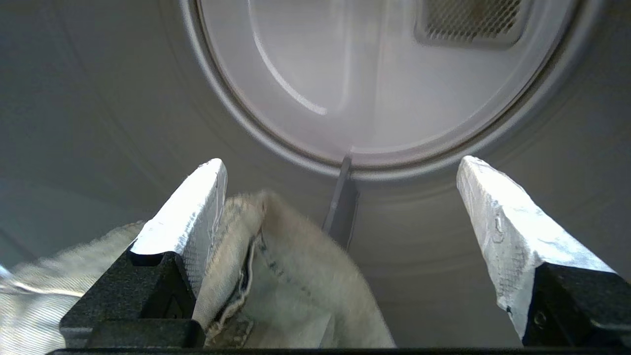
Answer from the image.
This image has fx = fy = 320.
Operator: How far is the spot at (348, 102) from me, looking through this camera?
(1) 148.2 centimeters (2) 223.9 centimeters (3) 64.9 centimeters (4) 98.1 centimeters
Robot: (3) 64.9 centimeters
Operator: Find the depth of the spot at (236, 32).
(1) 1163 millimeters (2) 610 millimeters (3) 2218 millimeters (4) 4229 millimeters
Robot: (2) 610 millimeters
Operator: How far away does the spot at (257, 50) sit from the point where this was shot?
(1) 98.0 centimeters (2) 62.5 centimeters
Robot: (2) 62.5 centimeters
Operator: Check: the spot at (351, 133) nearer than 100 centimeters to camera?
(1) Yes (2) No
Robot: (1) Yes
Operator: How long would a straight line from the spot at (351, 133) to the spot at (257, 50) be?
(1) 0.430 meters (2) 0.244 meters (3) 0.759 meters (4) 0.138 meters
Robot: (2) 0.244 meters
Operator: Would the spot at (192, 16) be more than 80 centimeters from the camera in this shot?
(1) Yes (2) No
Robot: (2) No
